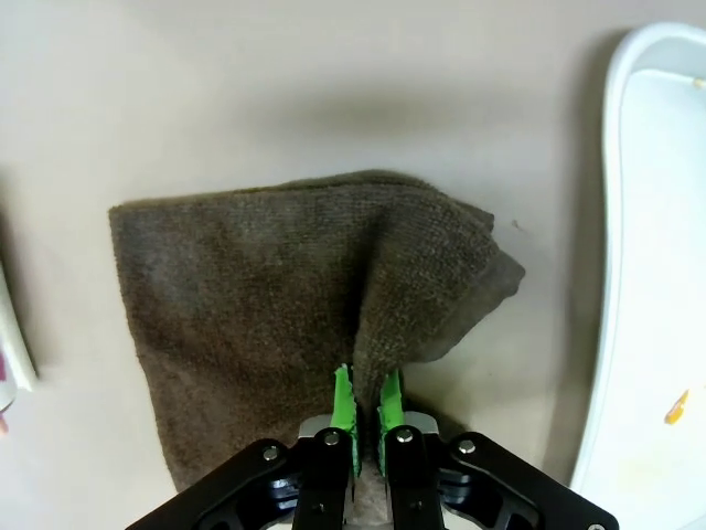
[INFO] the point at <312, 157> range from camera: 14.2 centimeters
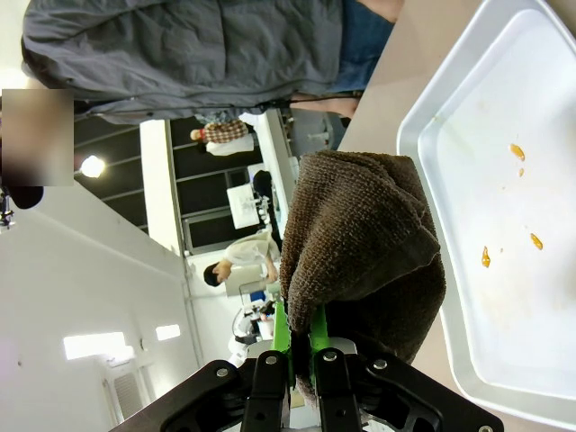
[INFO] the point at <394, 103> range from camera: 44.7 centimeters
